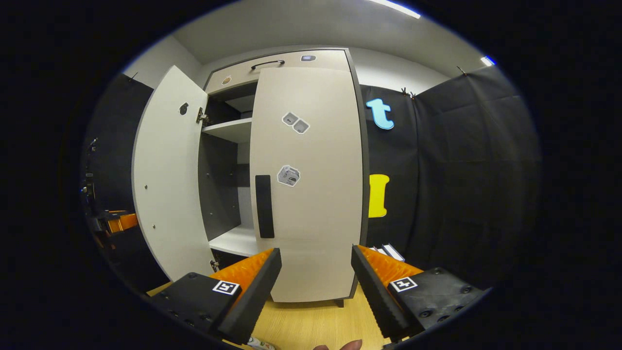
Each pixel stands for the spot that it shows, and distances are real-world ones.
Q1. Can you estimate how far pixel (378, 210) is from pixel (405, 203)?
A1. roughly 0.223 meters

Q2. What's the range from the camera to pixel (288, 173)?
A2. Pixel (288, 173) sits about 0.346 meters away.

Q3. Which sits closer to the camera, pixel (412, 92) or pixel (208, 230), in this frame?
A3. pixel (208, 230)

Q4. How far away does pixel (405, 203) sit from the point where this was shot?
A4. Depth: 0.959 meters.

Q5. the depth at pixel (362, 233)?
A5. About 0.349 meters.

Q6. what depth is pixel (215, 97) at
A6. Pixel (215, 97) sits about 0.403 meters away.

